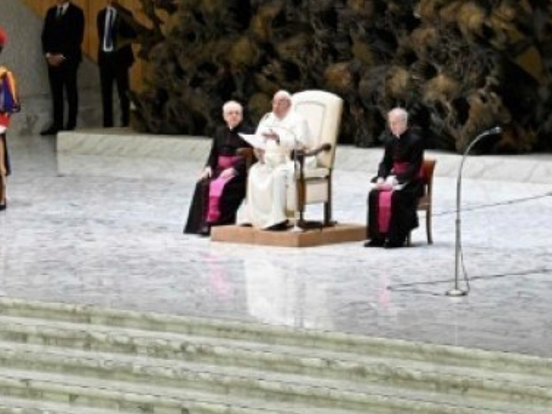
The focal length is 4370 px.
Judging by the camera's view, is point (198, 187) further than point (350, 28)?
No

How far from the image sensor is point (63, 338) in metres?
23.1

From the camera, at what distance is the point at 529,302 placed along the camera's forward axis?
24423 mm

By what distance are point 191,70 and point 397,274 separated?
11362 mm

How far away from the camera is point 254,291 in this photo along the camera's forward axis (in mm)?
24996

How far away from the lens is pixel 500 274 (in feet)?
86.2

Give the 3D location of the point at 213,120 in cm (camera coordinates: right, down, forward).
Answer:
(-54, -74, 3733)

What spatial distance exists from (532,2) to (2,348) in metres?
12.1

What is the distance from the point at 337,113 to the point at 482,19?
4773mm

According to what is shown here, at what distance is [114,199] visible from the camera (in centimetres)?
3332

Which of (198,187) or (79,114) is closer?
(198,187)

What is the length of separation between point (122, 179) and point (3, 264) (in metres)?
9.35

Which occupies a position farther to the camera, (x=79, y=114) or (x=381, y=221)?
(x=79, y=114)

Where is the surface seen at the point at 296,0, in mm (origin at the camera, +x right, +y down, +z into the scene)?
(171, -1722, 36480)

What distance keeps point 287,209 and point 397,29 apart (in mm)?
6633

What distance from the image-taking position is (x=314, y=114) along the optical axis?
29662 millimetres

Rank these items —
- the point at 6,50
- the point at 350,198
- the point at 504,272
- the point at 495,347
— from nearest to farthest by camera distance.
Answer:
the point at 495,347
the point at 504,272
the point at 350,198
the point at 6,50

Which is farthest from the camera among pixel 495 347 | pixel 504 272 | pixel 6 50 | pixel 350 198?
pixel 6 50

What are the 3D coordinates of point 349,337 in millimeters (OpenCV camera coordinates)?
(372, 662, 22206)

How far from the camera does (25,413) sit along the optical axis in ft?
71.8

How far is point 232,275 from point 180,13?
38.4ft

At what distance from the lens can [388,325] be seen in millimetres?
22948

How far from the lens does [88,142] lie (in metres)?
37.3
